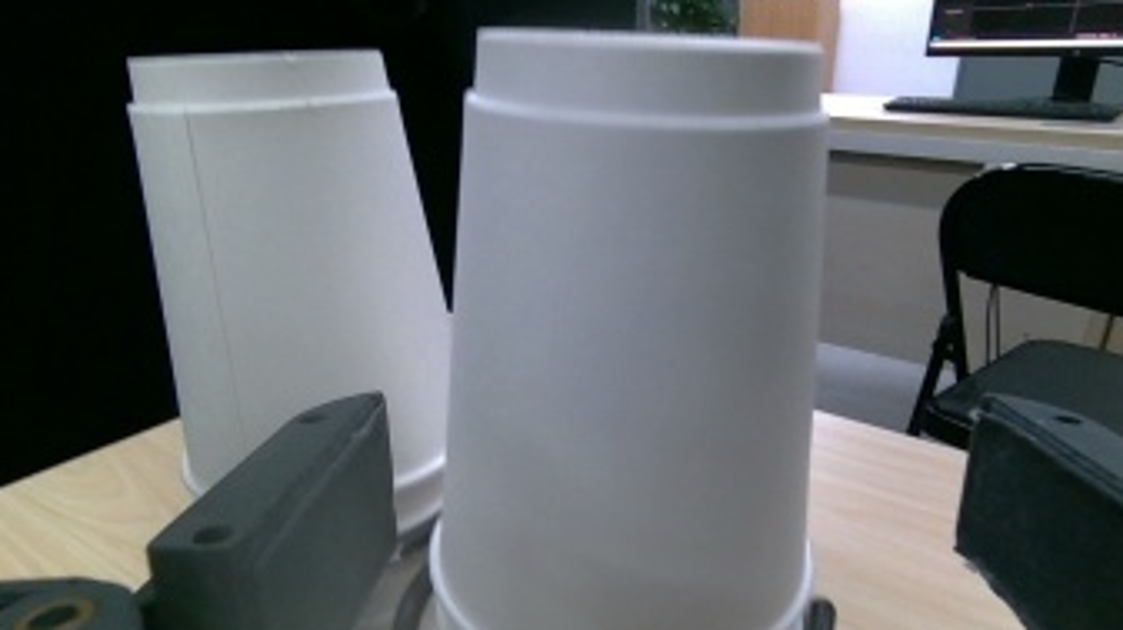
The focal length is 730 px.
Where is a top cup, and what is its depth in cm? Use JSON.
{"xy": [641, 321], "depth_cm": 11.0}
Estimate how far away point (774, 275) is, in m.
0.115
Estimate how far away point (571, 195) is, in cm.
10.6
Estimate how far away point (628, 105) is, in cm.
10.1
